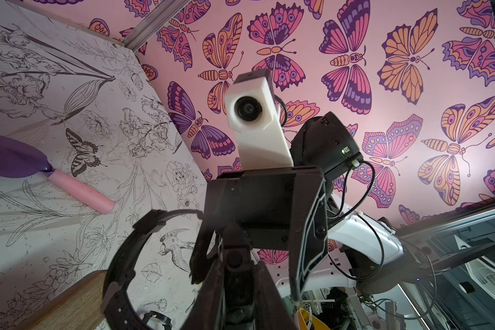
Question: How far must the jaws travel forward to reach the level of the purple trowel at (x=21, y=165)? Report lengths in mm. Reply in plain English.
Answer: Approx. 161 millimetres.

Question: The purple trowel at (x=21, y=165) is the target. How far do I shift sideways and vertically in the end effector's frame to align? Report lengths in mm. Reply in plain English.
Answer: It's 293 millimetres left and 27 millimetres down.

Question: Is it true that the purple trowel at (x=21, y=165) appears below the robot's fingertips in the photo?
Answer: No.

